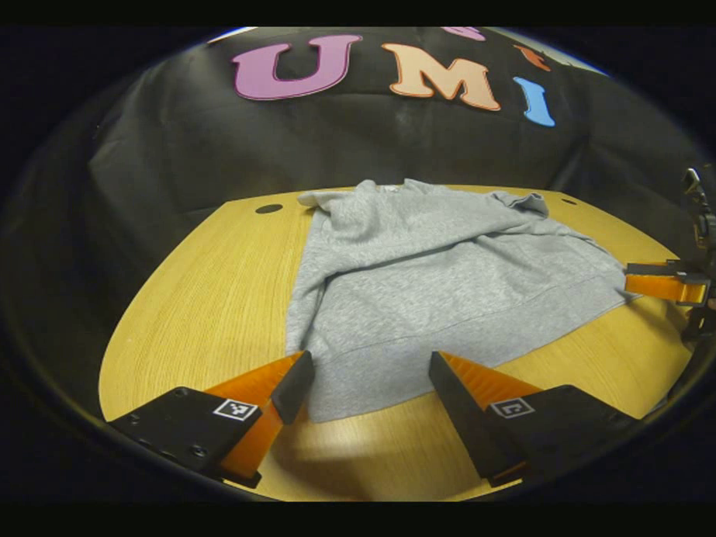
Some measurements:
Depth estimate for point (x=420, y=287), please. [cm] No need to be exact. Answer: As far as I can tell, point (x=420, y=287) is 22 cm from the camera.
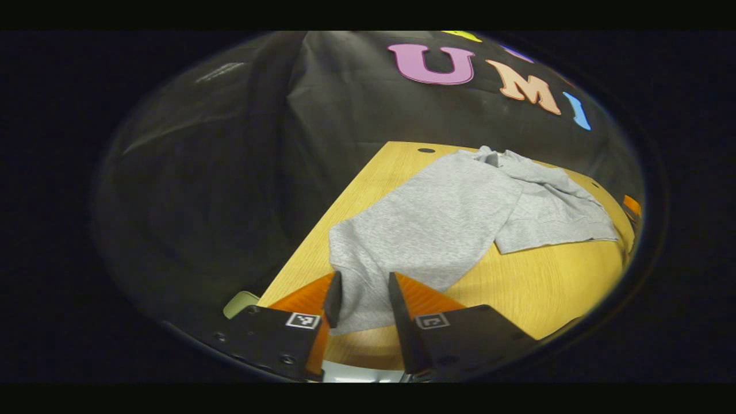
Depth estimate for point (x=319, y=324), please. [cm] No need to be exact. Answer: As far as I can tell, point (x=319, y=324) is 7 cm from the camera.
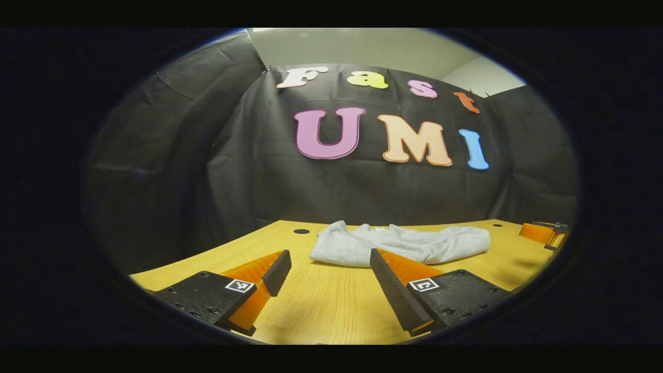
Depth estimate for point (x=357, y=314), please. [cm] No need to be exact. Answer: As far as I can tell, point (x=357, y=314) is 17 cm from the camera.
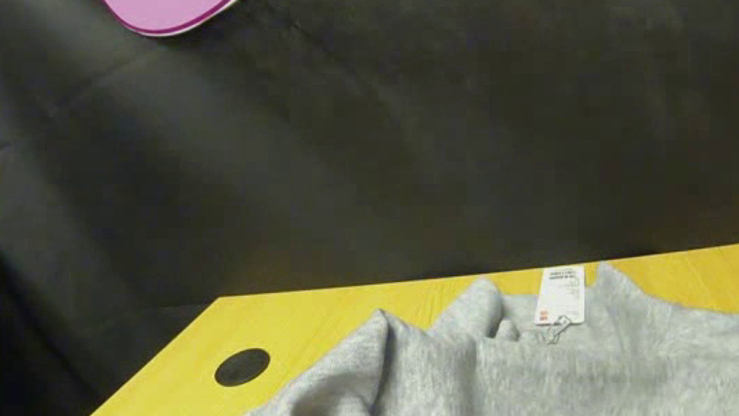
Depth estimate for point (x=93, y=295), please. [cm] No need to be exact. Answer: As far as I can tell, point (x=93, y=295) is 61 cm from the camera.
